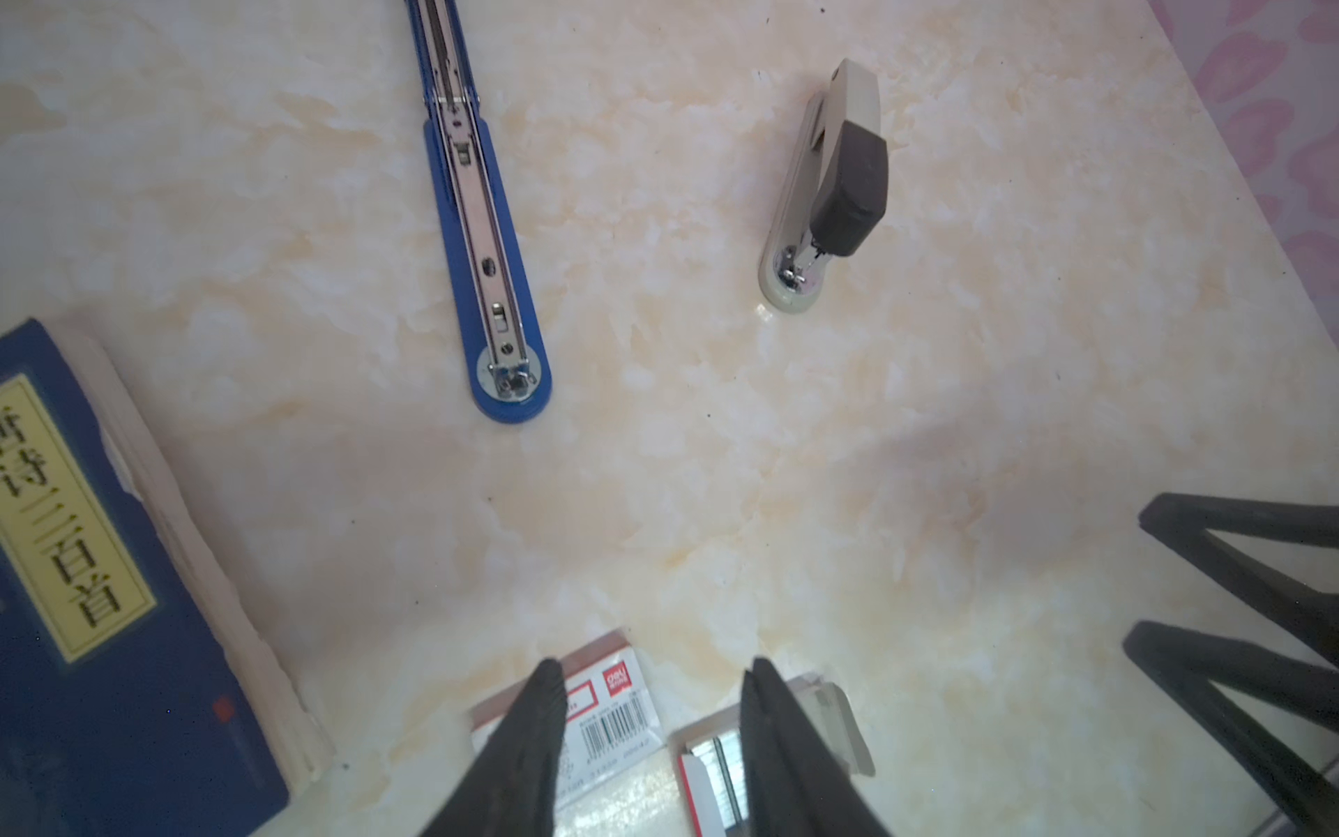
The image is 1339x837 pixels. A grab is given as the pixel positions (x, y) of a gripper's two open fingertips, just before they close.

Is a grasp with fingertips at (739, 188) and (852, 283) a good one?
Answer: No

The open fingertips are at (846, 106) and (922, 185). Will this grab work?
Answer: No

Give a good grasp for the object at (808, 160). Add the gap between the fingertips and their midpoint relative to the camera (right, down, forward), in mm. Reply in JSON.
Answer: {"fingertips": [[786, 122], [889, 206]], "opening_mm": 73, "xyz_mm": [105, -133, 263]}

